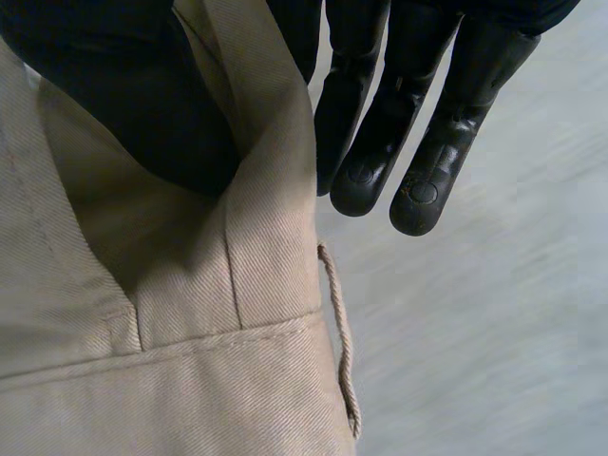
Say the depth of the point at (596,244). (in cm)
49.1 centimeters
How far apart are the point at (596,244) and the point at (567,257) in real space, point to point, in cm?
4.2 centimeters
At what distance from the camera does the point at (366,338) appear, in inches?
19.5 inches
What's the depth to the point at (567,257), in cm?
49.2 centimeters
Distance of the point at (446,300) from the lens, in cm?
49.5 centimeters
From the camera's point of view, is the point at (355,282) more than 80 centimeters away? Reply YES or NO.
NO
